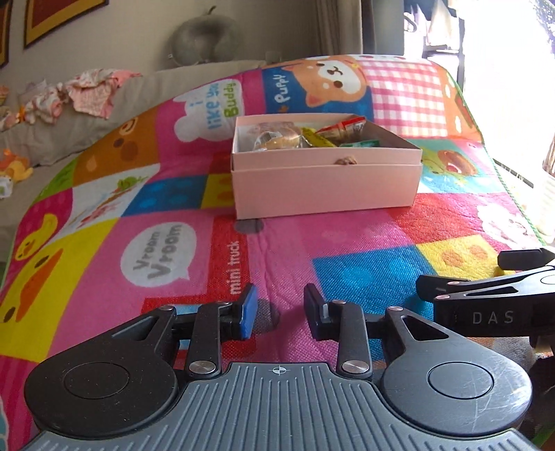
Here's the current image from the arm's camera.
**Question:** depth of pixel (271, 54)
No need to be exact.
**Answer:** Approx. 103 centimetres.

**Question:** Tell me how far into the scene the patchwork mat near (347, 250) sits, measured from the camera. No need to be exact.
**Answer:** Approx. 21 centimetres.

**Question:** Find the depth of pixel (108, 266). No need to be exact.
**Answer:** Approx. 19 centimetres.

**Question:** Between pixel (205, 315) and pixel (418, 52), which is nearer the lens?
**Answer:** Pixel (205, 315).

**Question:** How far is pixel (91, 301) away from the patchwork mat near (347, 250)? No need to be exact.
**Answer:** Approx. 21 centimetres.

